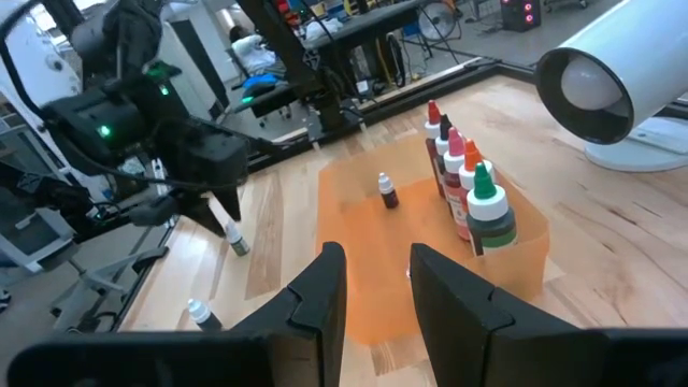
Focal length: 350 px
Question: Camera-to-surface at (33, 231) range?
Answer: 184.7 centimeters.

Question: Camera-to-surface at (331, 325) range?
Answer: 7.0 centimeters.

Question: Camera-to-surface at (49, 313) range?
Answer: 223.9 centimeters.

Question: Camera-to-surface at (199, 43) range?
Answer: 466.4 centimeters.

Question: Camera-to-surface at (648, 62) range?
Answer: 28.5 centimeters.

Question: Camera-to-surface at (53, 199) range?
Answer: 71.2 centimeters.

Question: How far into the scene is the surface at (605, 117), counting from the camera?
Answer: 33.9 centimeters.

